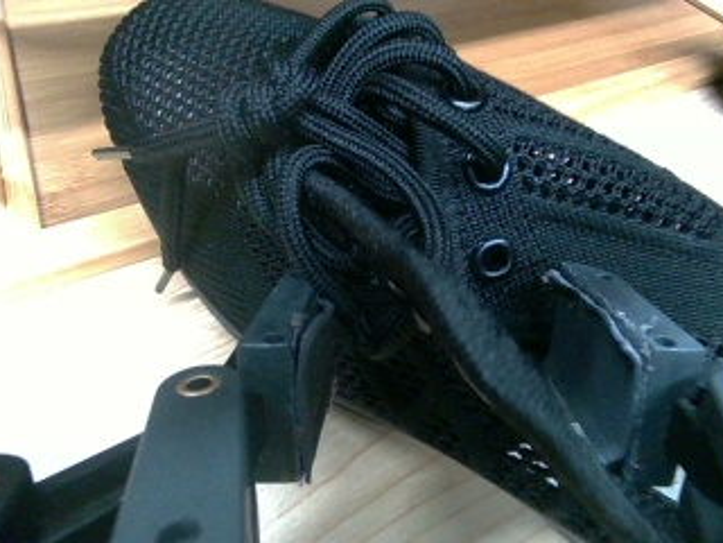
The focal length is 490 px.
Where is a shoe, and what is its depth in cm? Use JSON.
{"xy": [335, 157], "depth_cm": 9.2}
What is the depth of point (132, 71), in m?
0.119
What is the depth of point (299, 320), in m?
0.078
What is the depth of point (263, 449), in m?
0.074
